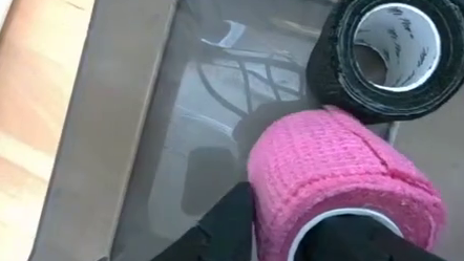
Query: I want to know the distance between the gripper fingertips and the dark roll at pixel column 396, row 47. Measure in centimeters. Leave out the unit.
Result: 7.9
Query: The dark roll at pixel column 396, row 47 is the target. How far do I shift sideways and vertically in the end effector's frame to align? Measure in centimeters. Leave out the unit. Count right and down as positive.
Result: (+4.9, -4.3)
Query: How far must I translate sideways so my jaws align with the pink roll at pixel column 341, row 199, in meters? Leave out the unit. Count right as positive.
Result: +0.012
